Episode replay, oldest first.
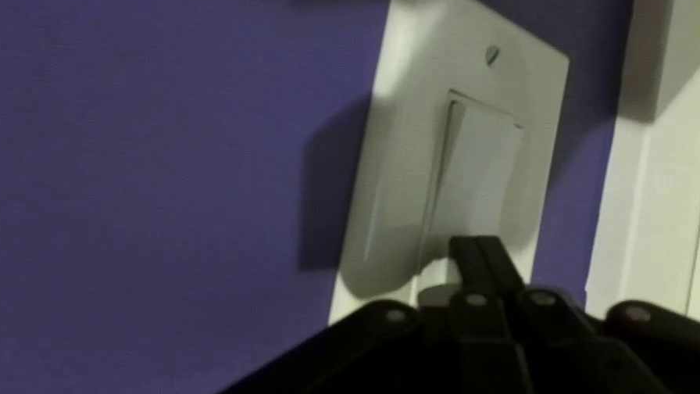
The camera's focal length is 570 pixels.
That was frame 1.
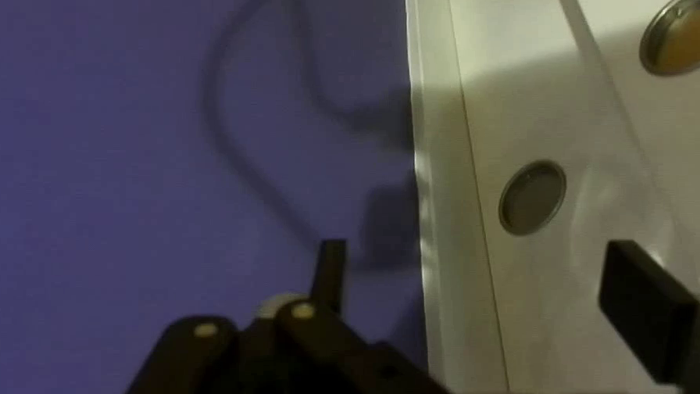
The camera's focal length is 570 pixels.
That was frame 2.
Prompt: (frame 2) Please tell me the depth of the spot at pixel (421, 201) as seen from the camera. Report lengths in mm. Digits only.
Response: 446

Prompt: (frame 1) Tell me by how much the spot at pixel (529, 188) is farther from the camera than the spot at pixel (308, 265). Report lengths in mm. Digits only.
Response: 48

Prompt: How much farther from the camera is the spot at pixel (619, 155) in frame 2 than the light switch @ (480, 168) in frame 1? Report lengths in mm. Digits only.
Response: 196

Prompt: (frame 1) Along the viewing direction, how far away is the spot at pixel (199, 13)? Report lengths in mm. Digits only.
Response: 122

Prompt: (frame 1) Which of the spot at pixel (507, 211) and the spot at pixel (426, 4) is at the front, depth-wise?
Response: spot at pixel (426, 4)

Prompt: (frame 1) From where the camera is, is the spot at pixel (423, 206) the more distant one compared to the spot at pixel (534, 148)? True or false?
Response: False.

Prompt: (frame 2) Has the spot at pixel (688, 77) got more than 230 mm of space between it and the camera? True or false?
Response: True.

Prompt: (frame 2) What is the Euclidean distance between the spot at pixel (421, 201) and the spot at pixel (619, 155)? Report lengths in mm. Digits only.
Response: 146

